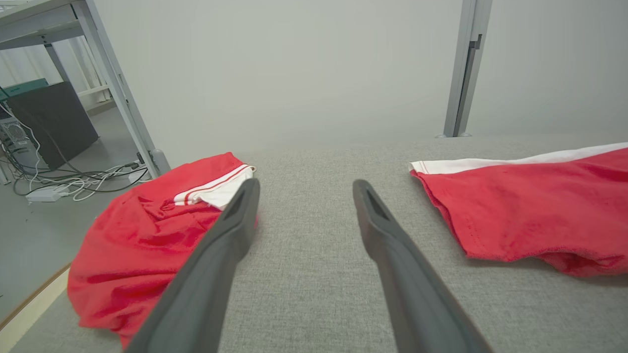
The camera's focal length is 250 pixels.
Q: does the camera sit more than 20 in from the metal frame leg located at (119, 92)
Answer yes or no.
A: Yes.
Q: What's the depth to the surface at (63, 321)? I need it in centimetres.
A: 21.5 cm.
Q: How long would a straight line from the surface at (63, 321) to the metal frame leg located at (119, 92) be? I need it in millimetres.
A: 820 mm.
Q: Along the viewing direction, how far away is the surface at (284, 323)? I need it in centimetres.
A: 18.7 cm.
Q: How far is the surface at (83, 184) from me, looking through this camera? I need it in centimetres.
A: 114.6 cm.
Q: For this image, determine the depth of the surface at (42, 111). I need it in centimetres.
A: 127.1 cm.
